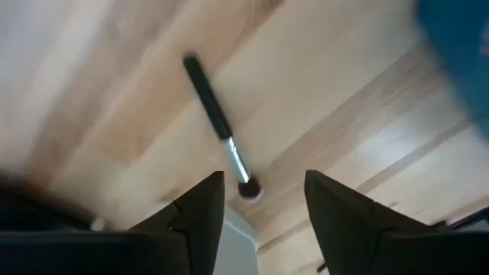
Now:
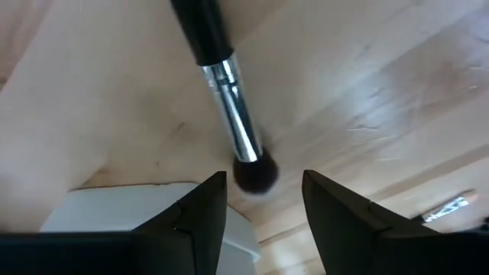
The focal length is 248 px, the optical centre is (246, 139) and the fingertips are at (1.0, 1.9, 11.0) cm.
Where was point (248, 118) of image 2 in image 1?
[242, 159]
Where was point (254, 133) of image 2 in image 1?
[246, 167]
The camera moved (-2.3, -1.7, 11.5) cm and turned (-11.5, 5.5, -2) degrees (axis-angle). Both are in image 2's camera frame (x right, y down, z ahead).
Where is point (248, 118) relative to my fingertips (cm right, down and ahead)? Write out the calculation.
Same point in image 1: (242, 159)
Lens distortion: small
Corrected for the turn = (242, 159) rotated by (11.5, -5.5, 2) degrees = (218, 108)
Parallax in x = 218 - 248 = -30 px
Pixels from centre = 218 - 246 = -28 px
Depth = (focal length * move right - pixels from centre * move ahead) / parallax = (248 * (-2.3) - (-28) * 11.5) / (-30) = (-570.4 - (-322)) / (-30) = -248.4 / (-30) = 8.3 cm
Right of the camera = (x - centre x) * depth / focal length = (248 - 246) * 8.3 / 248 = 0.1 cm
Down from the camera = (y - centre y) * depth / focal length = (118 - 139) * 8.3 / 248 = -0.7 cm
From the fingertips = (right, down, depth) - fingertips = (0.1, -0.7, 8.3) - (1.0, 1.9, 11.0) = (-0.9, -2.6, -2.7) cm
Would closing now pinch that exact spot? no
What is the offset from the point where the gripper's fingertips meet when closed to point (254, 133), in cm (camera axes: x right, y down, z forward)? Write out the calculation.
Same point in image 1: (246, 167)
Lens distortion: small
Corrected for the turn = (246, 167) rotated by (11.5, -5.5, 2) degrees = (222, 117)
Parallax in x = 222 - 254 = -32 px
Pixels from centre = 222 - 246 = -24 px
Depth = (focal length * move right - pixels from centre * move ahead) / parallax = (248 * (-2.3) - (-24) * 11.5) / (-32) = (-570.4 - (-276)) / (-32) = -294.4 / (-32) = 9.2 cm
Right of the camera = (x - centre x) * depth / focal length = (254 - 246) * 9.2 / 248 = 0.3 cm
Down from the camera = (y - centre y) * depth / focal length = (133 - 139) * 9.2 / 248 = -0.2 cm
From the fingertips = (right, down, depth) - fingertips = (0.3, -0.2, 9.2) - (1.0, 1.9, 11.0) = (-0.7, -2.1, -1.8) cm
Would closing now pinch that exact spot? no
